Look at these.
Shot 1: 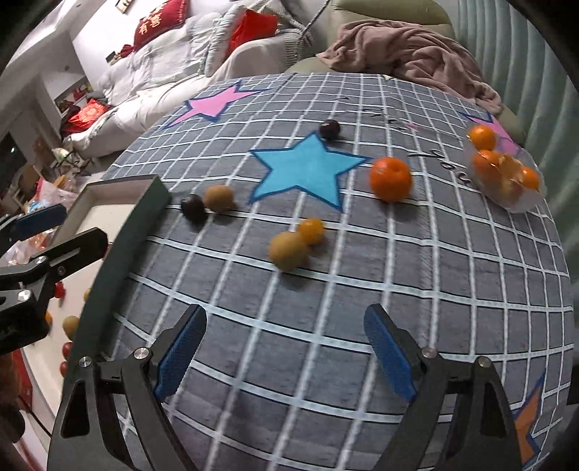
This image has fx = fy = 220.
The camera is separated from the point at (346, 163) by 21 centimetres.
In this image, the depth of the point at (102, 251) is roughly 10 centimetres.
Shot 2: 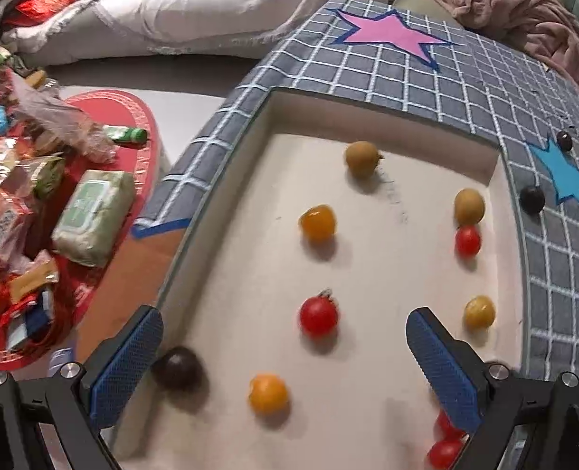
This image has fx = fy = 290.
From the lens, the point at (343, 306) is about 17 centimetres away.
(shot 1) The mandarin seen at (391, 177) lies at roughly 16 centimetres from the camera.
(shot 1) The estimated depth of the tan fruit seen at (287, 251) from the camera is 14 centimetres.
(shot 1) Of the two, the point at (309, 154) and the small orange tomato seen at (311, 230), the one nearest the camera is the small orange tomato seen at (311, 230).
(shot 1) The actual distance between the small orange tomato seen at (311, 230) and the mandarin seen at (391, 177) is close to 8 centimetres.
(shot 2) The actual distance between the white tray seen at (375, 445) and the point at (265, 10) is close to 110 centimetres.
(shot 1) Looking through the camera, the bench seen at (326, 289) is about 15 centimetres away.
